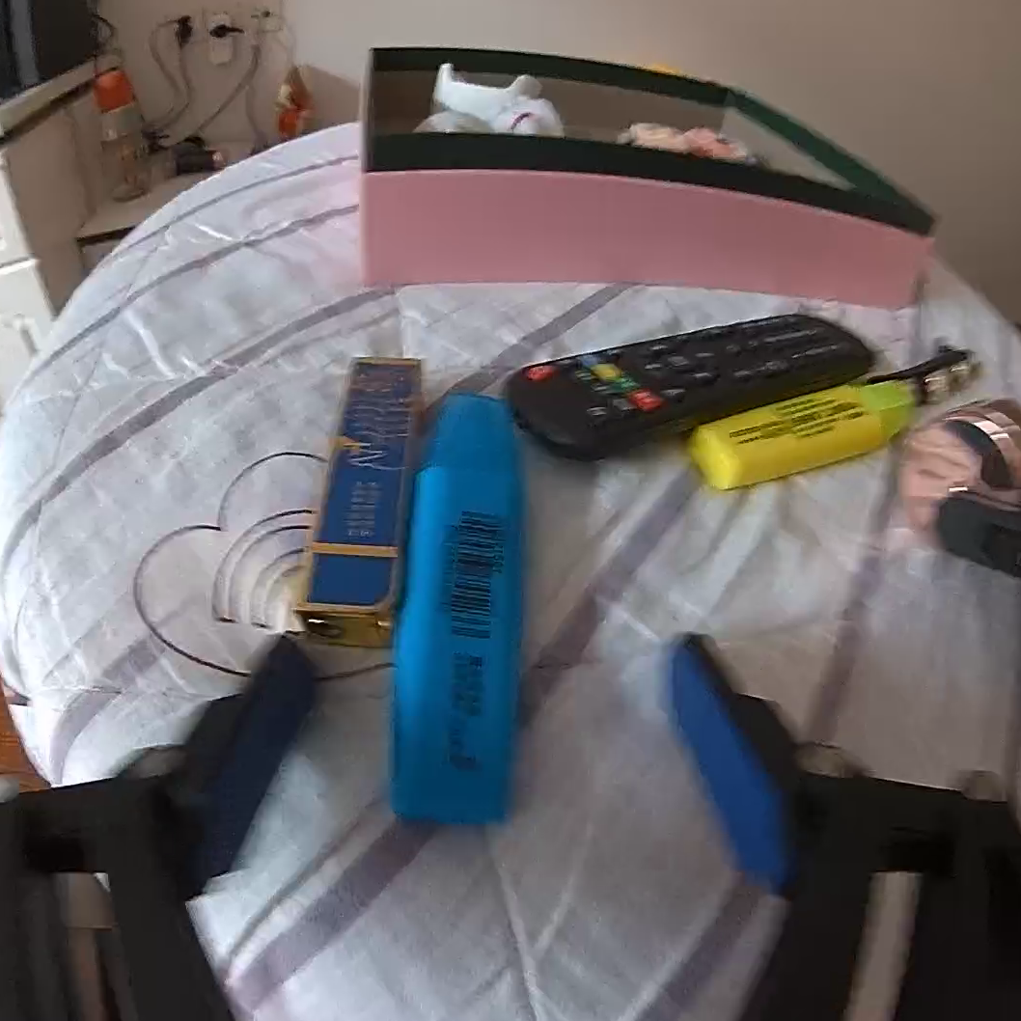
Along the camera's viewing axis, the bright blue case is eleven centimetres out.
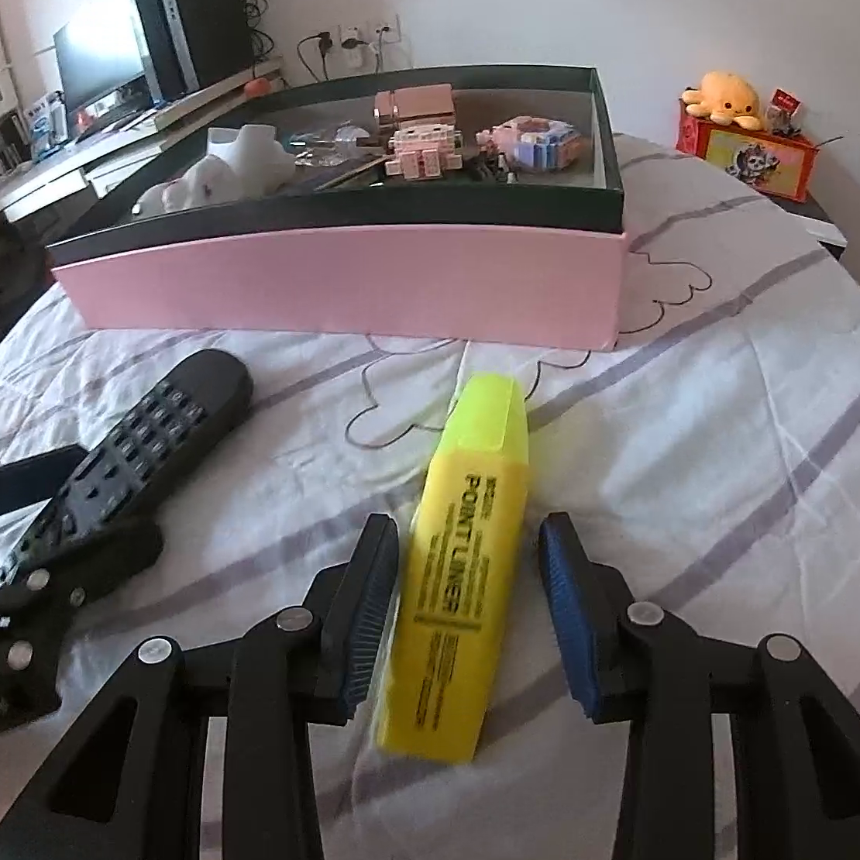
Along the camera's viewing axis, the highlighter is ten centimetres out.
